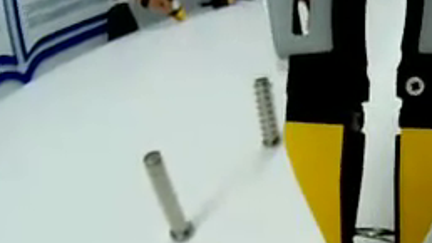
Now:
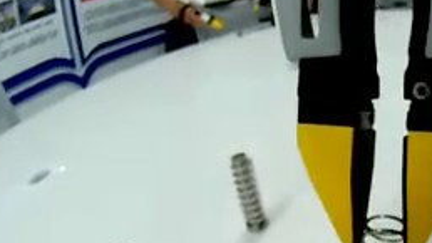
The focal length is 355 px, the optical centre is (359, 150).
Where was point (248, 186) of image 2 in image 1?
[167, 190]
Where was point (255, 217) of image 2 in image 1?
[179, 224]
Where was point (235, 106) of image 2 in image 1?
[168, 96]
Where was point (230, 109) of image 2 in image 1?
[162, 100]
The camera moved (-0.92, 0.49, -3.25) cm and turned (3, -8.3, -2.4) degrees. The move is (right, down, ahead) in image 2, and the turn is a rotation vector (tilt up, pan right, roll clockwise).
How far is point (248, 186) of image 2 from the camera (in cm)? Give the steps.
Same point in image 1: (167, 190)
Lens distortion: too large to triangulate
Depth ≈ 23.0 cm
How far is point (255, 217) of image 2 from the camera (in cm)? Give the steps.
Same point in image 1: (179, 224)
Lens distortion: too large to triangulate
Depth ≈ 24.0 cm
